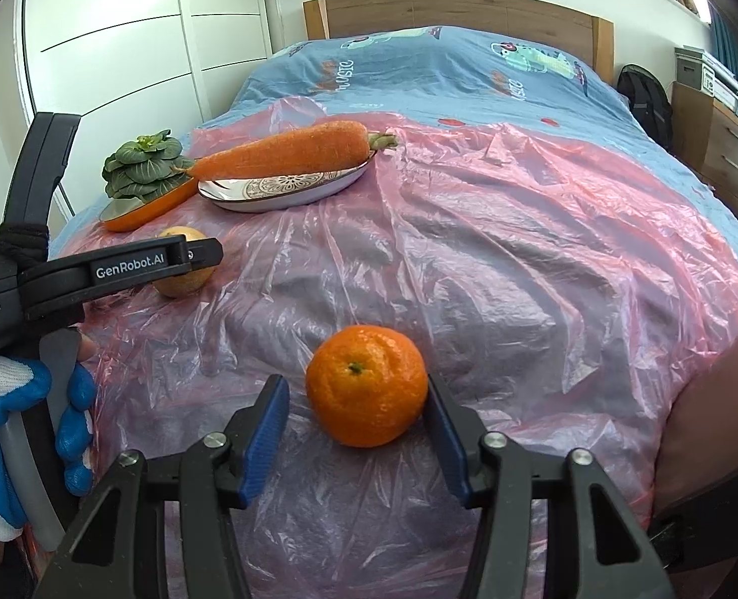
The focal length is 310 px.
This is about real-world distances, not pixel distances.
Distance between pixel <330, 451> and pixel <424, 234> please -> about 12.8 cm
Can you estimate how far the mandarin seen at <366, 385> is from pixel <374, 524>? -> about 5.0 cm
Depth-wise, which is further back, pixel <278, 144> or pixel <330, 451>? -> pixel <278, 144>
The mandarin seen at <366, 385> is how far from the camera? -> about 9.4 cm
